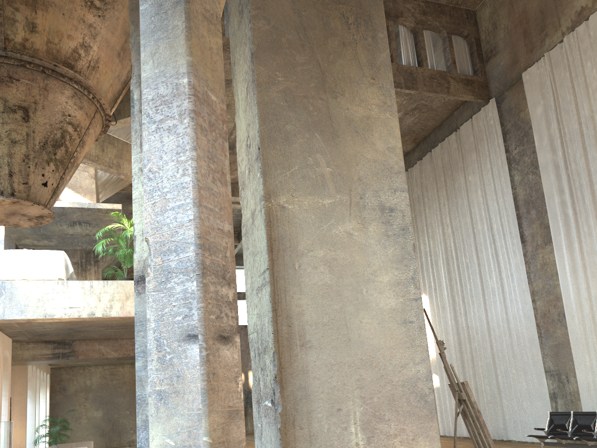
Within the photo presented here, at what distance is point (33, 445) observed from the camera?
16.3m

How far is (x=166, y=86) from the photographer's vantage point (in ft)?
8.78

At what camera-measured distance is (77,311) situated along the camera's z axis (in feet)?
31.1

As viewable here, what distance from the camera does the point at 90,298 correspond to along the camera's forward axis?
9643 mm

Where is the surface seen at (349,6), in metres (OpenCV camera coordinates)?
(0.39, -1.63, 4.17)

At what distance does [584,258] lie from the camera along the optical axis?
425 inches

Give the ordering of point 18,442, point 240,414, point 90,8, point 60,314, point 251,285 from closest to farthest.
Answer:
point 240,414 < point 251,285 < point 90,8 < point 60,314 < point 18,442

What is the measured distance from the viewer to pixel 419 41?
14119 mm

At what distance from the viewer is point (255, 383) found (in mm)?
3450

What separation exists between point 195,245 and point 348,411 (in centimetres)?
151

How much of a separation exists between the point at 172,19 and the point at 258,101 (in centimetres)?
95

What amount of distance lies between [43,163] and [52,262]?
219 inches

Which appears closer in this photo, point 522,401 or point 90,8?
point 90,8

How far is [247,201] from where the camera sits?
3.77m

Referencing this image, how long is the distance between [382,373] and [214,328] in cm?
141

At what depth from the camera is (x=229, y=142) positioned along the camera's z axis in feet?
53.5

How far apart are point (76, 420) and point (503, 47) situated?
2220cm

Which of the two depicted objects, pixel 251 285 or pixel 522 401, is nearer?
pixel 251 285

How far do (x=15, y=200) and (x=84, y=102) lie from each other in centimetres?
128

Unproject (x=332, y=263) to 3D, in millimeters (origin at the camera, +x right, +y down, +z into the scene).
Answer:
(222, 262, 3393)

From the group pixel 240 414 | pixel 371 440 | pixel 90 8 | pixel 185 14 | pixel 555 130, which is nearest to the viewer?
pixel 240 414

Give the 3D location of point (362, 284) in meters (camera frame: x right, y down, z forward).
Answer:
(0.43, 0.40, 3.42)

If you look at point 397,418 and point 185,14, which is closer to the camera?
point 185,14
